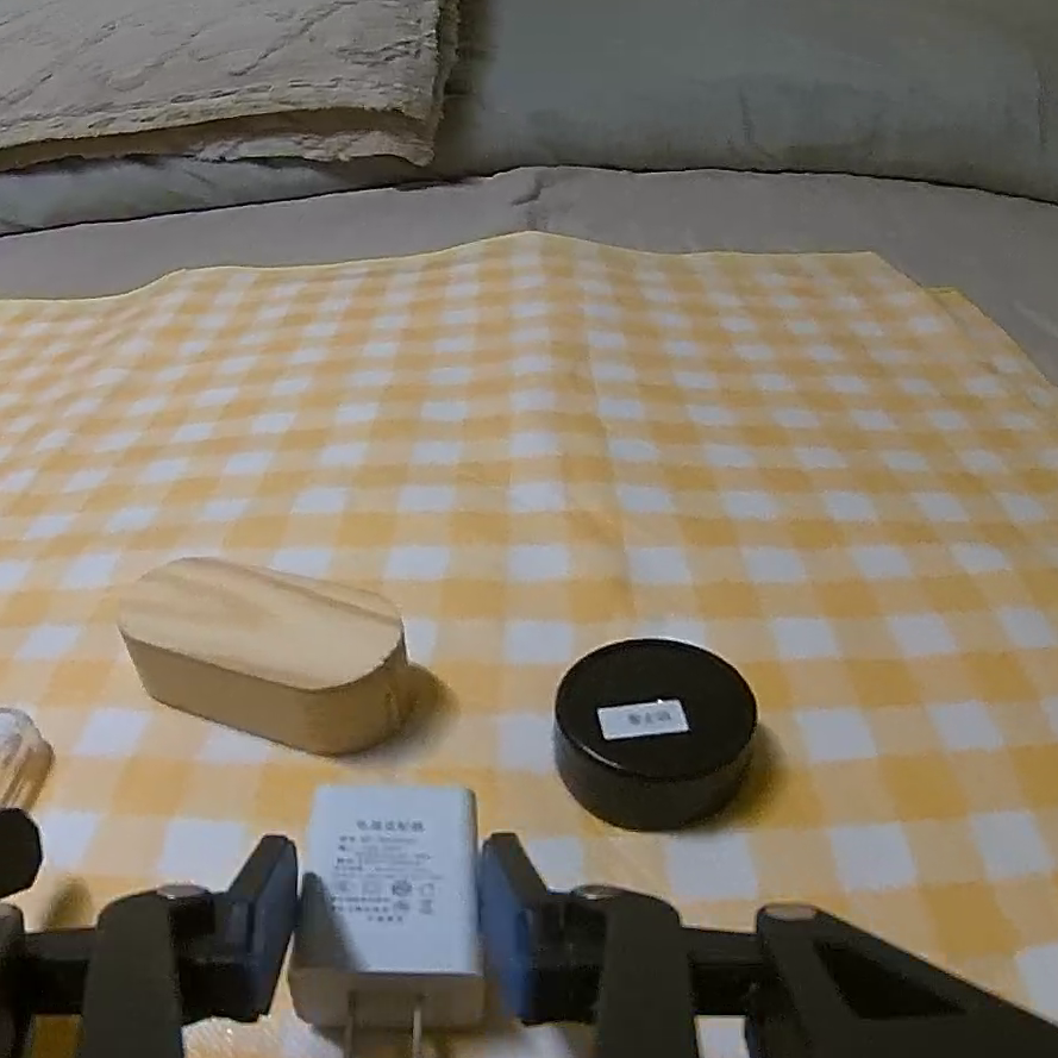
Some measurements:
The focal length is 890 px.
Input: hey, quick one: if someone slid the yellow checked cloth near (496, 430) over to the white charger, would it be getting closer to the camera or farther from it?
Output: closer
Input: Where the white charger near (392, 900) currently is, that's where the wooden oval box near (264, 650) should go; what's the move in the camera's left/right, up/down and forward/back directions? Answer in m.
Output: right 0.033, down 0.038, back 0.088
Input: I need the black round tin near (657, 727) at the white charger. Do I move it left or right in the picture?
Output: left
